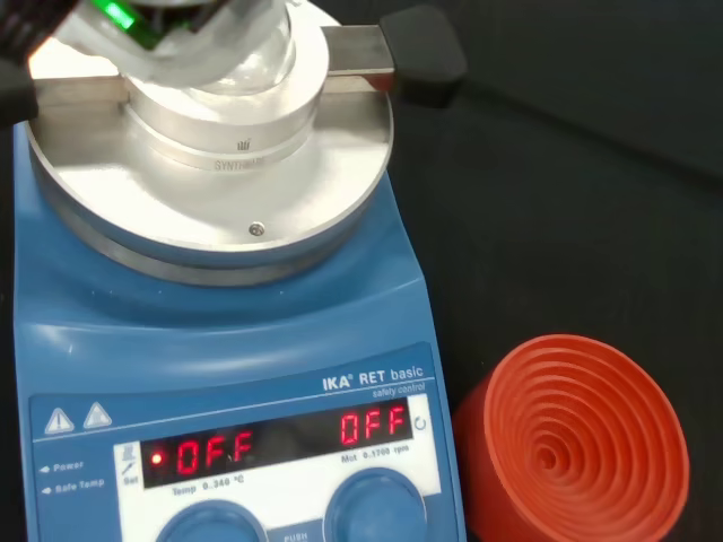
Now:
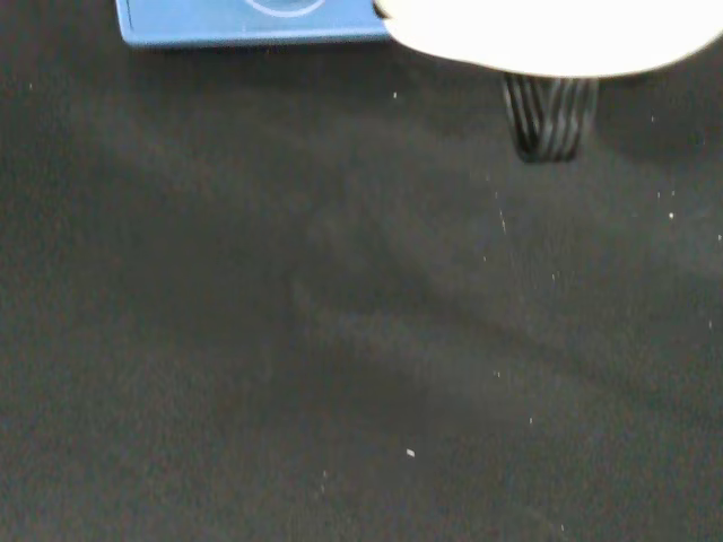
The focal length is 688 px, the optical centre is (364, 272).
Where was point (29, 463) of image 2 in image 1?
out of view
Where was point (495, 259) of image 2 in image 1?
out of view
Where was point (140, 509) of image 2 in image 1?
out of view
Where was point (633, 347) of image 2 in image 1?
out of view
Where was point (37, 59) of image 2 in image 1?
out of view
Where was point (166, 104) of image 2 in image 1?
out of view
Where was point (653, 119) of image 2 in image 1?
out of view
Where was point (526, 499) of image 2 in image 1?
out of view
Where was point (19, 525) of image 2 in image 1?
out of view
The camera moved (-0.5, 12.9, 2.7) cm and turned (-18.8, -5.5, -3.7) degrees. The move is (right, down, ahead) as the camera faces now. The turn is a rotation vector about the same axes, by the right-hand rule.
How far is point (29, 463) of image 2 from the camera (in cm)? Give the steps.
Same point in image 1: out of view, so can't triangulate
Estimated depth ≈ 23.8 cm
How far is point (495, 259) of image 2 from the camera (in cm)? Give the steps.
Same point in image 1: out of view, so can't triangulate
Estimated depth ≈ 27.9 cm
